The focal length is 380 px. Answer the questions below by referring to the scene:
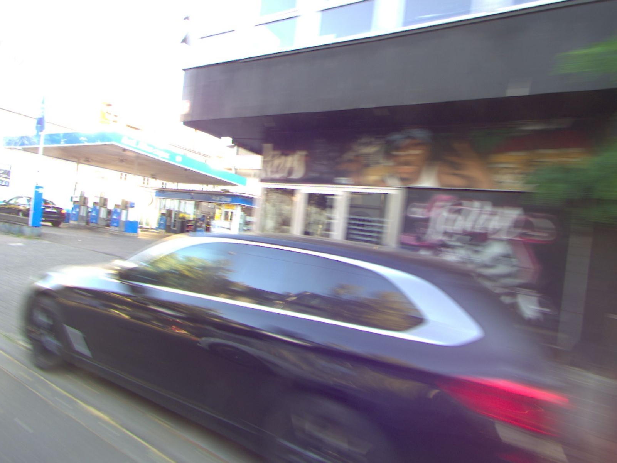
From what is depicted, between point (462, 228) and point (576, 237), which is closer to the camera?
point (576, 237)

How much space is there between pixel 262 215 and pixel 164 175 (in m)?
19.6

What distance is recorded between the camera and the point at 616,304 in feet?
16.8

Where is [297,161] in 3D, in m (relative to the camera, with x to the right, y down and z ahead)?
(-0.23, -1.46, 8.28)

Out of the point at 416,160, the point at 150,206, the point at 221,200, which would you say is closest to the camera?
the point at 416,160

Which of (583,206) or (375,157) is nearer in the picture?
(583,206)

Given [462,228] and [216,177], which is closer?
[462,228]

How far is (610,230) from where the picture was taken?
523 centimetres

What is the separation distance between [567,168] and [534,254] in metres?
1.26

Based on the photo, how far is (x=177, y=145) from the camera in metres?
49.2

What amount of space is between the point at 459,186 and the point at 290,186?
3.51 metres

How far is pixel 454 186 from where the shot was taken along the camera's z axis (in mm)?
6448

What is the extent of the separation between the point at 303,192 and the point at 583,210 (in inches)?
193

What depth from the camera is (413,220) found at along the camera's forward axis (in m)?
6.67

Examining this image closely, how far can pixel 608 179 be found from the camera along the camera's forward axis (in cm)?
488

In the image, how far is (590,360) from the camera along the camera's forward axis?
5215 millimetres

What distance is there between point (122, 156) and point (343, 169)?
1668cm

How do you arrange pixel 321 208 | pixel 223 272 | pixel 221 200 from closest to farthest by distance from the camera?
pixel 223 272, pixel 321 208, pixel 221 200

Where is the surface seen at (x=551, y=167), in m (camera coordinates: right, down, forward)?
(3.41, -0.86, 5.33)

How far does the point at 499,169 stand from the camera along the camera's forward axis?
6165 mm

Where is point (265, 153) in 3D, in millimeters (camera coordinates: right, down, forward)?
(-969, -1699, 8670)

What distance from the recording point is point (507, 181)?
6.07 meters

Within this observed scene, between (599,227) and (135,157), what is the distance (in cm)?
2014
